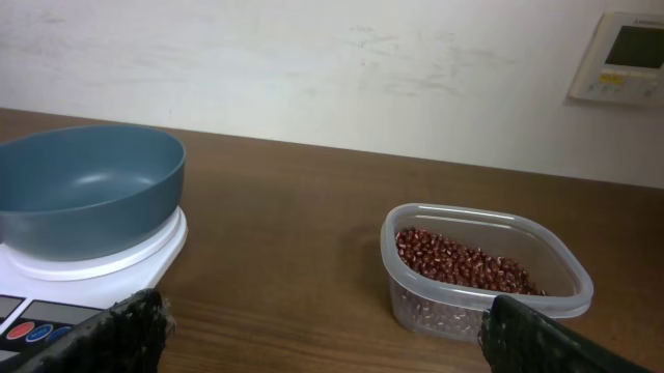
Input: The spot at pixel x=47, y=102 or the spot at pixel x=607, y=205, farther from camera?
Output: the spot at pixel x=47, y=102
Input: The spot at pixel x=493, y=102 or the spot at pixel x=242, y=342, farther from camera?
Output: the spot at pixel x=493, y=102
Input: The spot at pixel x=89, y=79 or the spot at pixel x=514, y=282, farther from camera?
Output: the spot at pixel x=89, y=79
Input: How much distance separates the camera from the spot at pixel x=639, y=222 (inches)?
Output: 19.4 in
